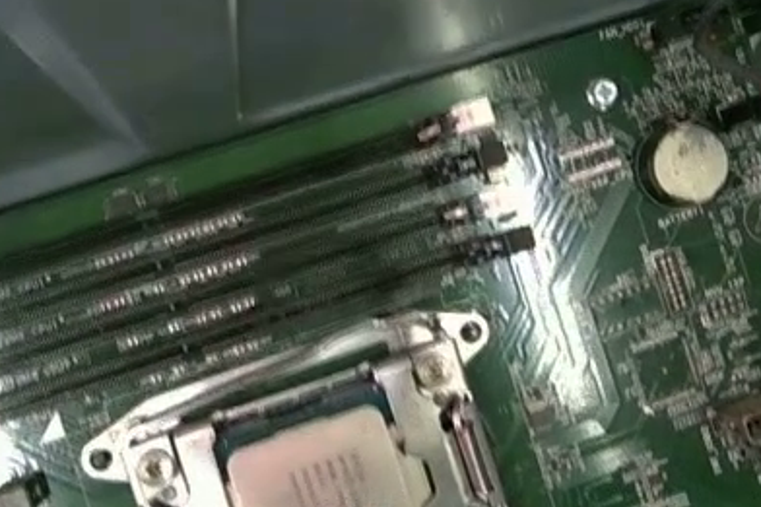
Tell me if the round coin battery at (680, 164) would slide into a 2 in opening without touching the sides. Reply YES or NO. YES
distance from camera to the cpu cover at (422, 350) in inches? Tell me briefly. Along the camera's viewing axis, the cpu cover at (422, 350) is 7.3 in out.
